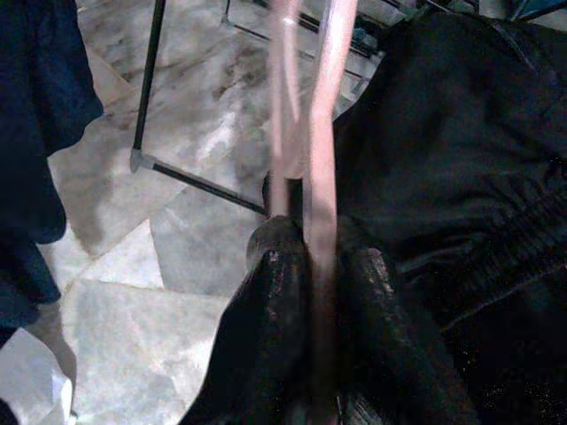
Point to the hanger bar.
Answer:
(319, 169)

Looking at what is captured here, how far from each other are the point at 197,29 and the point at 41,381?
947 millimetres

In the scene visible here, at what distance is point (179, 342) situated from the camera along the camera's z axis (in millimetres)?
701

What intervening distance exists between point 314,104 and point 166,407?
2.372 ft

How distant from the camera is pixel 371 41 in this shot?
1.146m

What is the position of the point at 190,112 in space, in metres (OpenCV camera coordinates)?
(-0.239, -0.242, 0.928)

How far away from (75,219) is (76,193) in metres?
0.060

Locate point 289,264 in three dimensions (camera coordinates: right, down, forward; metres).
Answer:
(0.001, 0.011, 0.067)

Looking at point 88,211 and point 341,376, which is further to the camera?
point 88,211

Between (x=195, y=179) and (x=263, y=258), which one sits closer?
(x=263, y=258)

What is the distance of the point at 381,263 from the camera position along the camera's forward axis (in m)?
0.067

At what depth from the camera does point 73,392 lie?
0.617 meters

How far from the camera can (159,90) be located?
929mm

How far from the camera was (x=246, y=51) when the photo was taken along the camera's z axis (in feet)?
3.524

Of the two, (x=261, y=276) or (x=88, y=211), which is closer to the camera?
(x=261, y=276)

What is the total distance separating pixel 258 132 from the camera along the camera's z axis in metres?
0.961

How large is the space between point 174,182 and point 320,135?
803 mm

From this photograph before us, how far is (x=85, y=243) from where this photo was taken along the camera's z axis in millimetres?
730
